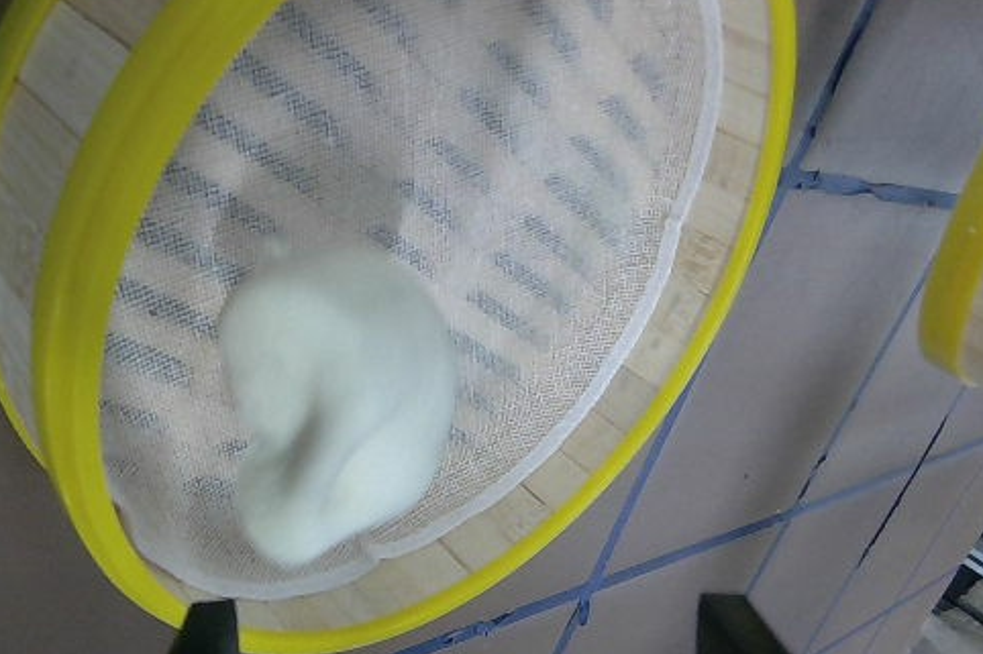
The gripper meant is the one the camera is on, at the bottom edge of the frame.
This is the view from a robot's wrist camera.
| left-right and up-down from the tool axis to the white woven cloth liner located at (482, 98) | 1.0 cm to the right, then 9.9 cm up |
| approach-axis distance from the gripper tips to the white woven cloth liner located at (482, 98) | 9.4 cm |
